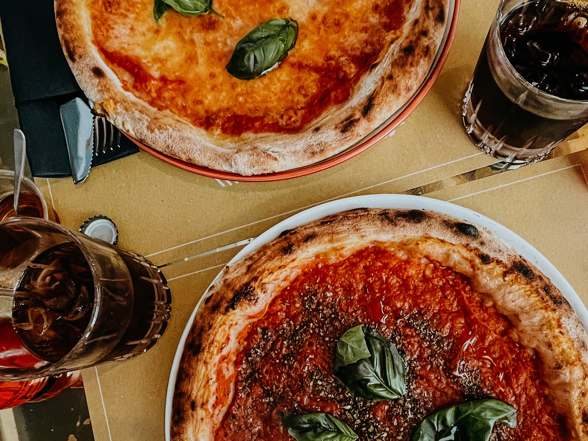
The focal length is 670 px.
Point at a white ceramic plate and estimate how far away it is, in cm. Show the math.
Pixel: (456, 215)
Opposite edges: (237, 251), (585, 308)
Size in the image = sqrt((585 - 237)^2 + (308 - 251)^2) = 353 px
Actual size: about 23.5 cm
Distance = focal length * actual size / size in the image = 670 * 23.5 / 353 = 44.6 cm
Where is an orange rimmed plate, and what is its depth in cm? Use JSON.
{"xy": [407, 106], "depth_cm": 45.8}
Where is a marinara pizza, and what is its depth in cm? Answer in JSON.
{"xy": [389, 440], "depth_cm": 45.1}
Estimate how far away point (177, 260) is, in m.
0.505
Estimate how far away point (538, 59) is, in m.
0.419
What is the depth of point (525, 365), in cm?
44.4
